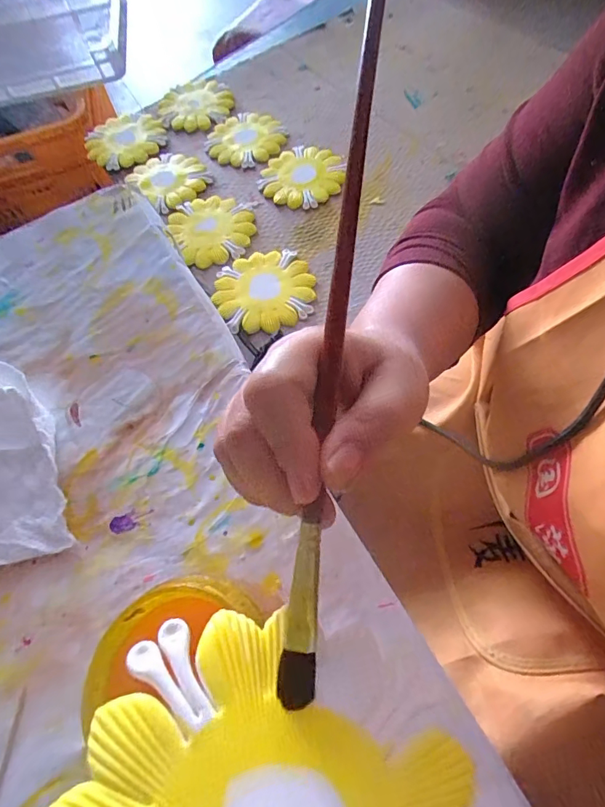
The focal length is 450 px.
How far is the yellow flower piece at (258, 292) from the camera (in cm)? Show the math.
Endpoints: (211, 295), (316, 295)
Real size ≈ 13.0 cm
Apparent size = 316 − 211 = 105 px
Distance = focal length × real size / apparent size = 450 × 13.0 / 105 = 55.7 cm
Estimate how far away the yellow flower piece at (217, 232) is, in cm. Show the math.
Endpoints: (167, 231), (257, 231)
Real size ≈ 12.5 cm
Apparent size = 257 − 167 = 90 px
Distance = focal length × real size / apparent size = 450 × 12.5 / 90 = 62.5 cm
